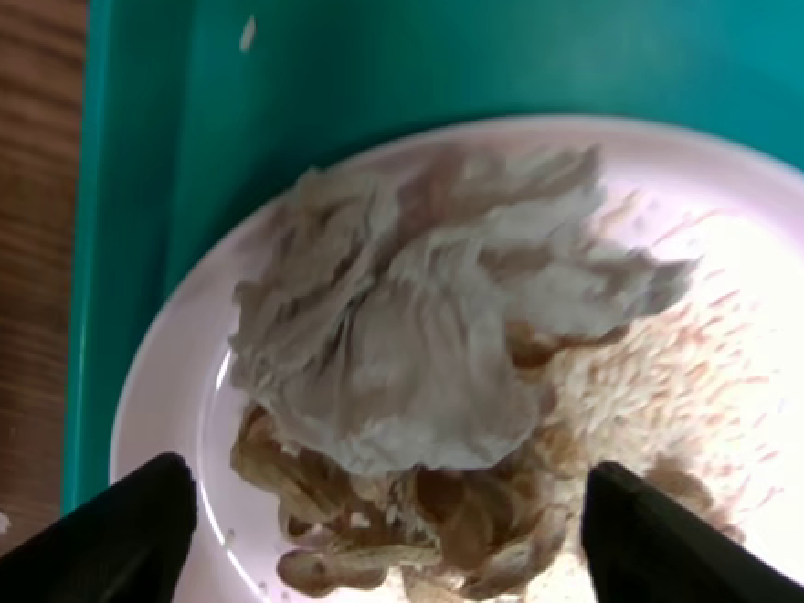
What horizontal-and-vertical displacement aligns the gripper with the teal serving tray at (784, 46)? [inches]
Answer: Right: 3.0in; up: 2.4in
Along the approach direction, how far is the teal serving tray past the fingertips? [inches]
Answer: About 2.0in
